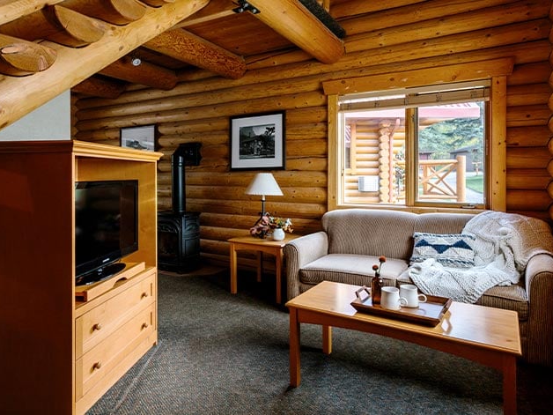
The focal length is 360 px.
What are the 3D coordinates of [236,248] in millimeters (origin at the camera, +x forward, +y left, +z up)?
(3882, 429, -443)

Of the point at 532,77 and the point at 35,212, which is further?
the point at 532,77

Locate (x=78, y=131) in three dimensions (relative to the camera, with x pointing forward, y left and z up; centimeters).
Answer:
(638, 348, 133)

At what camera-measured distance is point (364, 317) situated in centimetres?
197

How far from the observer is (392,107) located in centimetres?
379

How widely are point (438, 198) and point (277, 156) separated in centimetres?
189

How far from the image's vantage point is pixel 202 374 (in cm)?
226

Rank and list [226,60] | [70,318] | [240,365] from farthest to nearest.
[226,60]
[240,365]
[70,318]

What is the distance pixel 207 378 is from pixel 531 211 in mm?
3043

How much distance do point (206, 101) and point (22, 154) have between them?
11.3 feet

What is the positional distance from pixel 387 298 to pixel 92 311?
62.9 inches

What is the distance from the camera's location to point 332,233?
12.6ft

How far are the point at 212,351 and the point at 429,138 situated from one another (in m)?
2.93

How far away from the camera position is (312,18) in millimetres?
3166

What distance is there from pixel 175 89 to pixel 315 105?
226 cm

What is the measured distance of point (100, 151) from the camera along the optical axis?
1878 millimetres

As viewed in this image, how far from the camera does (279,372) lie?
2.28 meters

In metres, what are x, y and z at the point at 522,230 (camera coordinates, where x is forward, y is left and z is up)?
(2.83, -1.92, -0.18)

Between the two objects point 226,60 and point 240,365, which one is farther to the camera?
point 226,60

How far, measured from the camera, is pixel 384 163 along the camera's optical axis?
415 centimetres

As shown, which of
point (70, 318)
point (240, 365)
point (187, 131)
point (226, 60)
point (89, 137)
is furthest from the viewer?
point (89, 137)

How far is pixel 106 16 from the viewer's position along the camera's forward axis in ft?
5.66

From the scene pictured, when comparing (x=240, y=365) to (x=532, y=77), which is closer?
(x=240, y=365)
